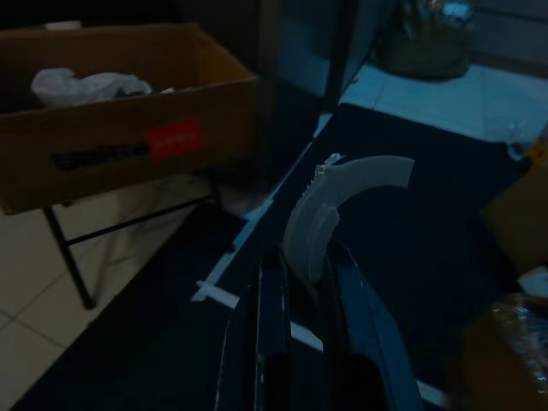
Q1. Is it more than 240 cm from the camera to point (268, 206)?
A1. Nope

Q2. What's the depth to point (259, 235)? (Unit: cm) Digits only.
A2. 109.5

Q3. I wonder if point (257, 197) is further away from the camera than point (161, 129).
A3. Yep

Q4. Determine whether point (226, 207) is positioned at a distance of less than 80 cm from the camera.
A4. Nope

Q5. Estimate, in the real 3D scene, the distance from point (259, 235) to point (257, 197). (Unit: cm) Digits only.
A5. 15.4

Q6. Give me the range from the camera to point (104, 272). (Unit: cm) Digits only.
A6. 96.2

